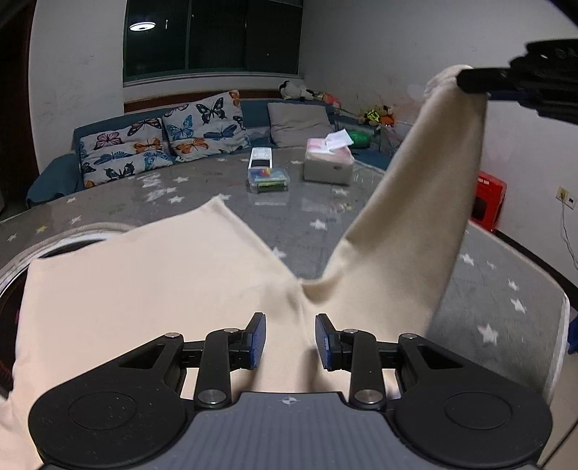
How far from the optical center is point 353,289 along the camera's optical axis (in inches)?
7.96

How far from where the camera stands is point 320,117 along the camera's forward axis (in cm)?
223.3

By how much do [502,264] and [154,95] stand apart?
262.3cm

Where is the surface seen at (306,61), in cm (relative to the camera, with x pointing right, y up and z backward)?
(18.6, 230.9, -261.6)

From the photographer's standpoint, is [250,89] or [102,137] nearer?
[102,137]

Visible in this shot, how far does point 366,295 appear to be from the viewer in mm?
195

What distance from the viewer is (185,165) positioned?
527 mm

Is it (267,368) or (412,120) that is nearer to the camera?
(267,368)

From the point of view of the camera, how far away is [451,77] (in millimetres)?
133

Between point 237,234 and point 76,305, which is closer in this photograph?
point 76,305

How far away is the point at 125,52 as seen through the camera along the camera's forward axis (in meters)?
1.640

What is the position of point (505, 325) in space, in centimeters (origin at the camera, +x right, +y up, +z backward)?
(22.3, -7.4, -20.5)

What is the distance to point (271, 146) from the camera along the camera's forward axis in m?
2.009

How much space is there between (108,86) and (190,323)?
210.4 centimetres

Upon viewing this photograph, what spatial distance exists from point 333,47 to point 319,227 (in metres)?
2.914

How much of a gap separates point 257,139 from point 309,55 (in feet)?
5.069

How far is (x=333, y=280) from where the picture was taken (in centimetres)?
21.3
